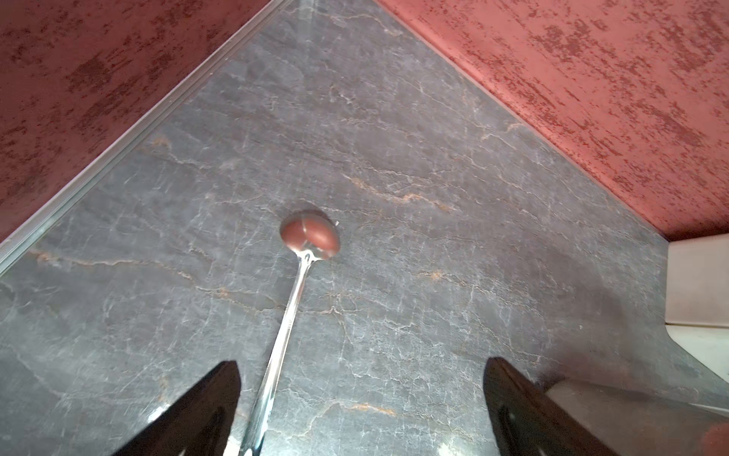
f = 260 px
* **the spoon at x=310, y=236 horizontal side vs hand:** left
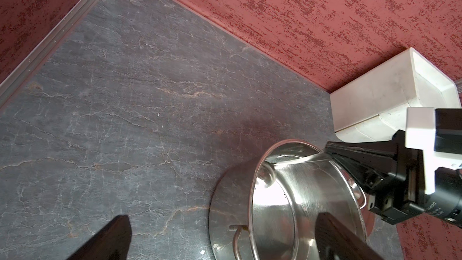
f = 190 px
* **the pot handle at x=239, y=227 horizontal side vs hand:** right
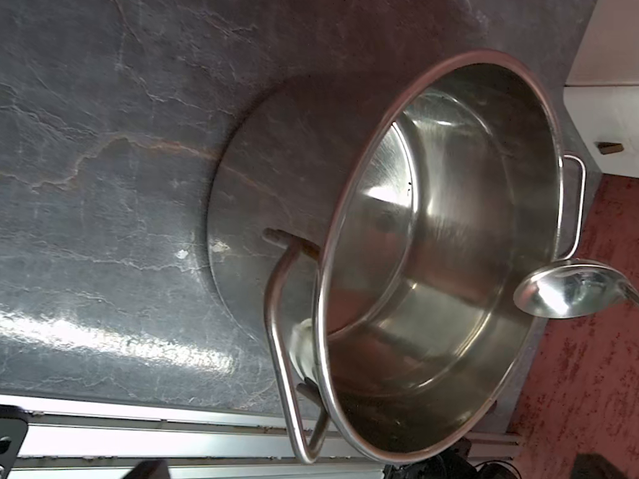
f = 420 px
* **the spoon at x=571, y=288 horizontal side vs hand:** right
